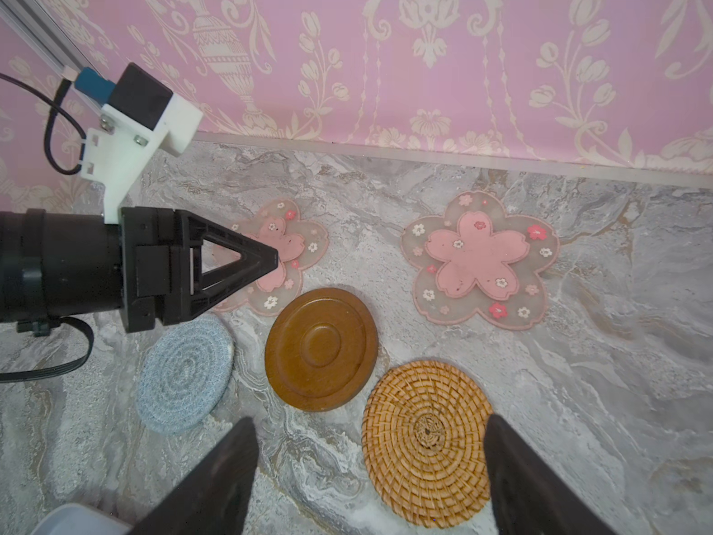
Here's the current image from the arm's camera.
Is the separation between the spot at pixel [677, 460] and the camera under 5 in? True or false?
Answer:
False
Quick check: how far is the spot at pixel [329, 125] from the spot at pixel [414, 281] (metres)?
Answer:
The distance is about 0.269 m.
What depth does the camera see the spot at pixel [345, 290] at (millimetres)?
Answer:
The depth is 314 mm.
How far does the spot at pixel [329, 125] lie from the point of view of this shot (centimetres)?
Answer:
About 44.5 cm.
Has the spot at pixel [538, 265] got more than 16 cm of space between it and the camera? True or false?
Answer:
True
